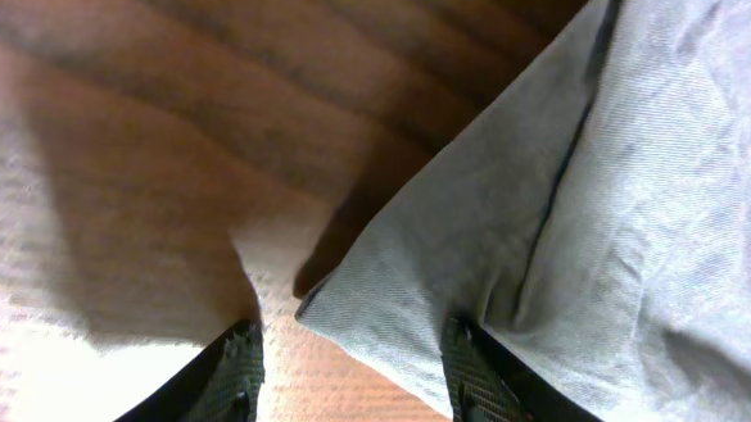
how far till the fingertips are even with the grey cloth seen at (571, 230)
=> 2 cm.
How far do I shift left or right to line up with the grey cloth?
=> Right 6 cm.
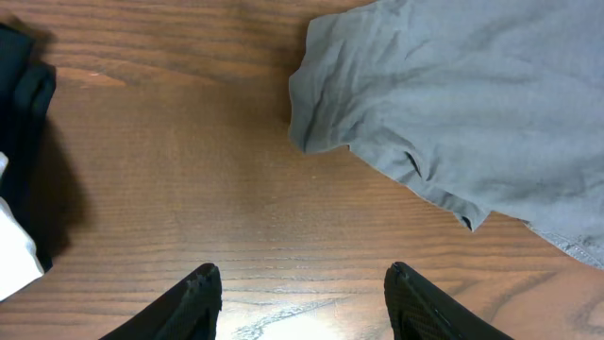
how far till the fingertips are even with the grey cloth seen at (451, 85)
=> 21 cm.
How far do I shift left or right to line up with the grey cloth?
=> Right 13 cm.
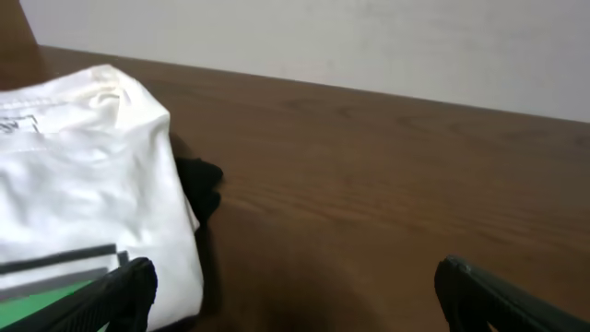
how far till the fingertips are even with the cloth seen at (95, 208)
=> 9 cm.
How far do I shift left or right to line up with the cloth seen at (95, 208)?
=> Left 13 cm.
